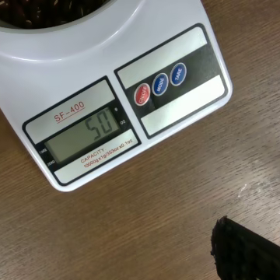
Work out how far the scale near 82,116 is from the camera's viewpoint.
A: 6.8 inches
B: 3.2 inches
A
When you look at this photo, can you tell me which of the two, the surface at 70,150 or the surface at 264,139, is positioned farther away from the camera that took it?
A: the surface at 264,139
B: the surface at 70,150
A
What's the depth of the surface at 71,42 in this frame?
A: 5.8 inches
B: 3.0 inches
A
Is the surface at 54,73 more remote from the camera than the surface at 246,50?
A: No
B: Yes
A
